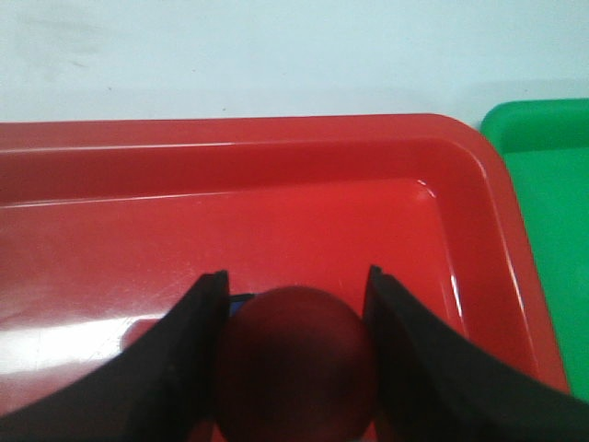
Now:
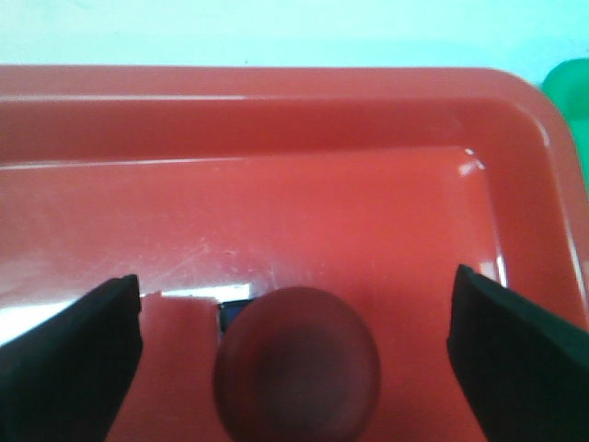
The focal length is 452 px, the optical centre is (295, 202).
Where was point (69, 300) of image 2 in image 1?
[71, 319]
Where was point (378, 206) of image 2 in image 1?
[343, 231]
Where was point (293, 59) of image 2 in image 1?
[266, 104]
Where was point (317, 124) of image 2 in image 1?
[288, 162]
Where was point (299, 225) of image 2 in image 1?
[274, 249]
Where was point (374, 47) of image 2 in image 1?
[337, 92]
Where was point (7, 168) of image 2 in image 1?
[15, 206]
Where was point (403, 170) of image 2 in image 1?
[364, 199]
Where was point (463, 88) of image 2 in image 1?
[410, 130]
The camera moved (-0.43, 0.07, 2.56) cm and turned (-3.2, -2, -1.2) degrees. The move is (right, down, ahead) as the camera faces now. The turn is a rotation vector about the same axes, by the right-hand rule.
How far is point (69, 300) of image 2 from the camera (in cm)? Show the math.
Same point in image 1: (71, 319)
Lens distortion: small
Without the rotation = (71, 319) rotated by (3.2, 2, 1.2) degrees = (91, 286)
Parallax in x = 91 − 69 = 22 px
Pixels from centre = 91 − 295 = -204 px
Depth = (focal length × move right − pixels from centre × move ahead) / parallax = (452 × (-0.43) − (-204) × 2.56) / 22 = (-194.36 − (-522.24)) / 22 = 327.88 / 22 = 14.9 cm
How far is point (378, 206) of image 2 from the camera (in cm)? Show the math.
Same point in image 1: (343, 231)
Lens distortion: small
Without the rotation = (343, 231) rotated by (3.2, 2, 1.2) degrees = (359, 207)
Parallax in x = 359 − 378 = -19 px
Pixels from centre = 359 − 295 = 64 px
Depth = (focal length × move right − pixels from centre × move ahead) / parallax = (452 × (-0.43) − 64 × 2.56) / (-19) = (-194.36 − 163.84) / (-19) = -358.2 / (-19) = 18.9 cm
